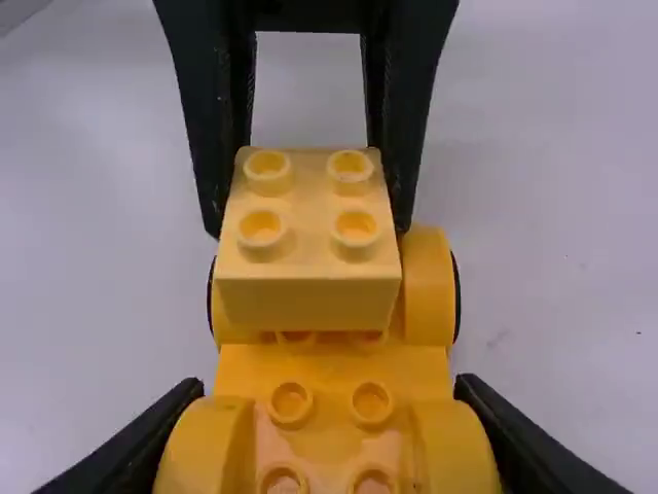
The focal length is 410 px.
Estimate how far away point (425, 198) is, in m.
0.153
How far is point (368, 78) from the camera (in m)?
0.115
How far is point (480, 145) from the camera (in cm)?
17.2
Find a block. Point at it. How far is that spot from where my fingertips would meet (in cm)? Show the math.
Where the fingertips would meet: at (333, 399), depth ~ 9.5 cm
Block: at (309, 256), depth ~ 7.2 cm
Forward = object depth - fingertip depth = 7.2 - 9.5 = -2.3 cm
Right of the fingertips ~ -0.4 cm
Down from the fingertips ~ -3.4 cm
Straight-line distance = sqrt(forward**2 + right**2 + down**2) = sqrt((-2.3)**2 + (-0.4)**2 + (-3.4)**2) = 4.1 cm
